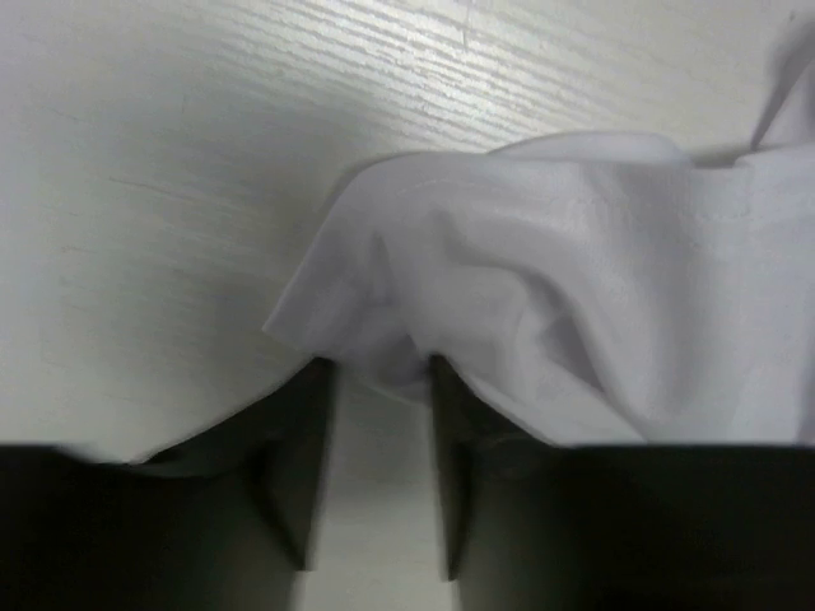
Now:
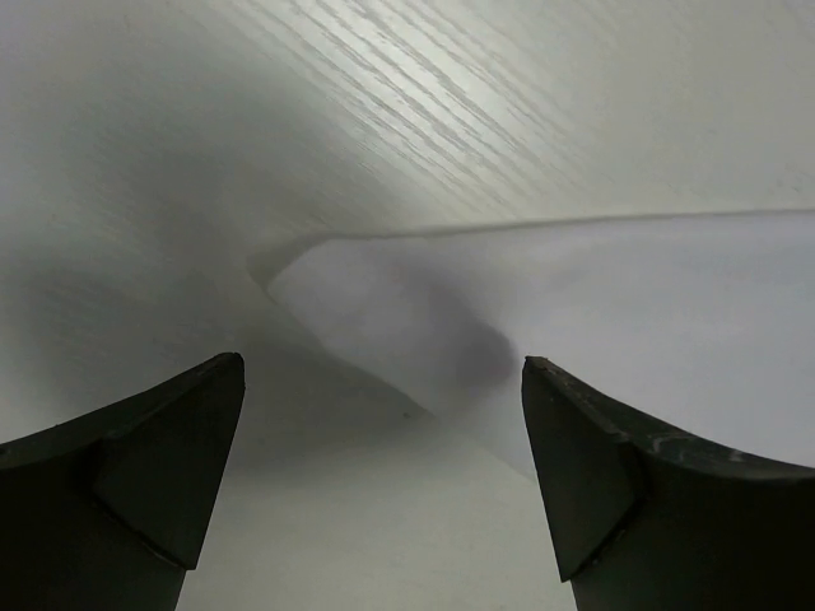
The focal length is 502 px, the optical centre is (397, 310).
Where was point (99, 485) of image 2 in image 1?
on the gripper
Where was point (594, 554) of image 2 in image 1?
on the gripper
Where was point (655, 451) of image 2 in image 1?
on the gripper
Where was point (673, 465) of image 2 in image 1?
on the gripper
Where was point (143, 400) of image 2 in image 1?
on the gripper
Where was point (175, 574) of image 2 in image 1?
on the gripper
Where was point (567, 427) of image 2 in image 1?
on the gripper
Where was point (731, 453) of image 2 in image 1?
on the gripper
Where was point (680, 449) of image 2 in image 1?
on the gripper
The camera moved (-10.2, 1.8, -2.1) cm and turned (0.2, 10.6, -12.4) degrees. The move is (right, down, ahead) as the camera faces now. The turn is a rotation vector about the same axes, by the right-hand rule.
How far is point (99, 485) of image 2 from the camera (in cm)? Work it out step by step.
In image 1: it moves with the camera, so can't triangulate
Depth by eye ≈ 8.0 cm
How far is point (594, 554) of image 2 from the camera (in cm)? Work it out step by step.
In image 1: it moves with the camera, so can't triangulate
Depth by eye ≈ 9.4 cm
